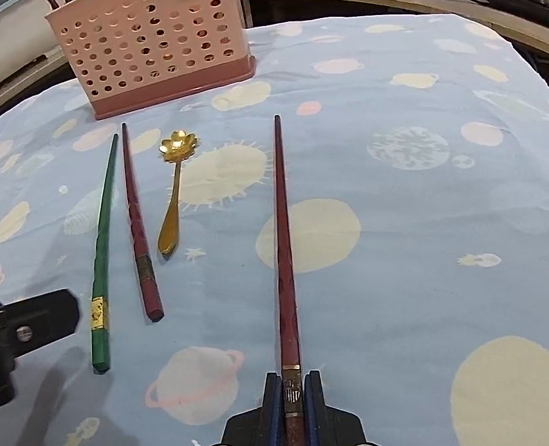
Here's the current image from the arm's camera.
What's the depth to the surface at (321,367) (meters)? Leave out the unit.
0.124
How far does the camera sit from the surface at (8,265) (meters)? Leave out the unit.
0.216
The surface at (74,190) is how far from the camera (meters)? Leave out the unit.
0.262
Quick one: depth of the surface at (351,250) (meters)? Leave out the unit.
0.162
